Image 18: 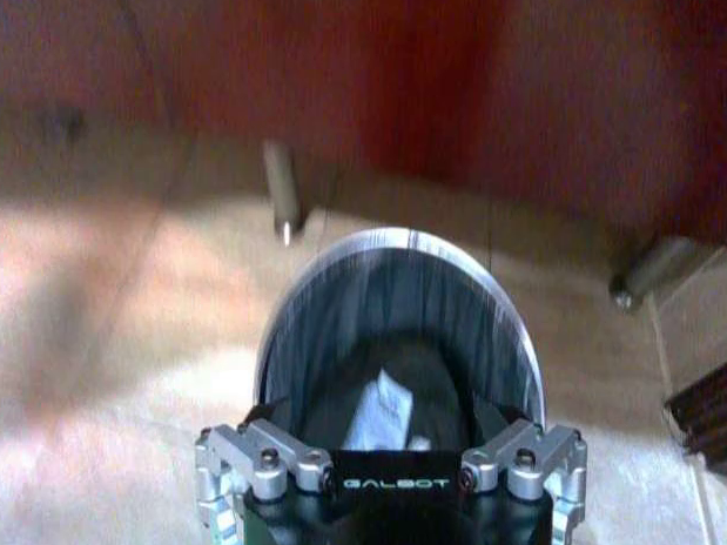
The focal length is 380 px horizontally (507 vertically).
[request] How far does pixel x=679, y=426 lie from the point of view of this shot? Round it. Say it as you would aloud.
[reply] Twenty-two inches.
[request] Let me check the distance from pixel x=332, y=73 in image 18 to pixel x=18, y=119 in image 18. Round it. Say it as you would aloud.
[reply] Thirty-one inches.
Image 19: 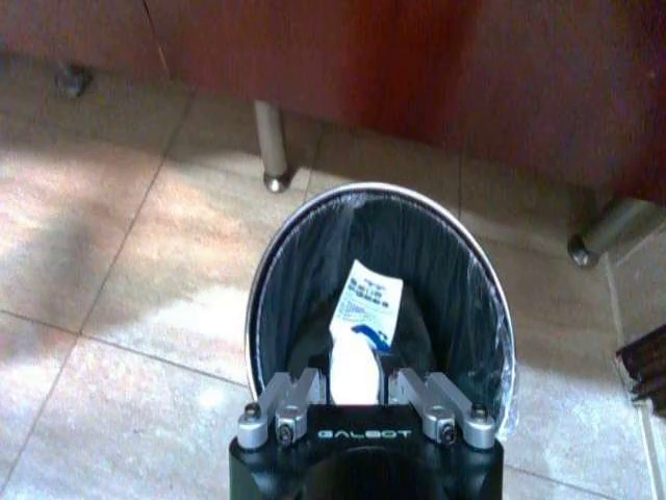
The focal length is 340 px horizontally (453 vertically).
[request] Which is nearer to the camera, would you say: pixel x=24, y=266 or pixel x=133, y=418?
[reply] Pixel x=133, y=418.
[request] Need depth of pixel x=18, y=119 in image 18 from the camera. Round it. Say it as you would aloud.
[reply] Thirty-two inches.
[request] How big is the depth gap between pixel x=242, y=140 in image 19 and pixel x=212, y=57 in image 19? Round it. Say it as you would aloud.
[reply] Ten inches.
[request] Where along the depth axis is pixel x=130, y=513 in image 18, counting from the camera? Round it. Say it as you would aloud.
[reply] Twenty inches.
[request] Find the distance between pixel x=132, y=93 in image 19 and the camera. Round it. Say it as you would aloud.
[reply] Thirty inches.
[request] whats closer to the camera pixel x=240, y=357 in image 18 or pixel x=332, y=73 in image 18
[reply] Pixel x=332, y=73 in image 18.
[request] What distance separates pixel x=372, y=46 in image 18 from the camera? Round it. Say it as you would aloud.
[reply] Sixteen inches.
